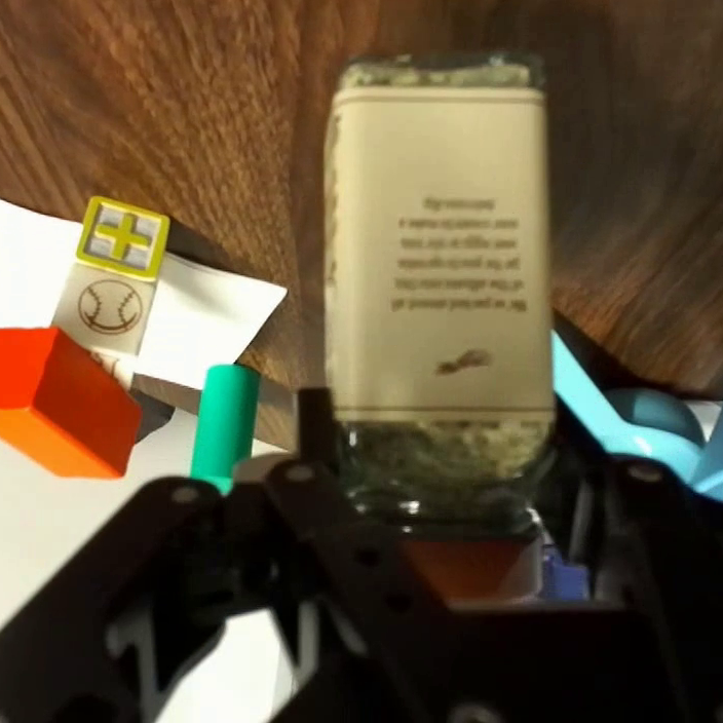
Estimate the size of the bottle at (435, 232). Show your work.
True size ≈ 9.1 cm
Edges: (430, 58), (444, 537)
Apparent size = √((444 − 430)² + (537 − 58)²) = 479 px
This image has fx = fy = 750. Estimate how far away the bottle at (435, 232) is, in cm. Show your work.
Depth = focal length × true size / apparent size = 750 × 9.1 / 479 = 14.2 cm
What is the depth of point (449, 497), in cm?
13.9
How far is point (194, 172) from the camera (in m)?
0.25
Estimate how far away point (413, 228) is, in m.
0.14
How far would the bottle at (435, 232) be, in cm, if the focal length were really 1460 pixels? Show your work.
Depth = focal length × true size / apparent size = 1460 × 9.1 / 479 = 27.7 cm
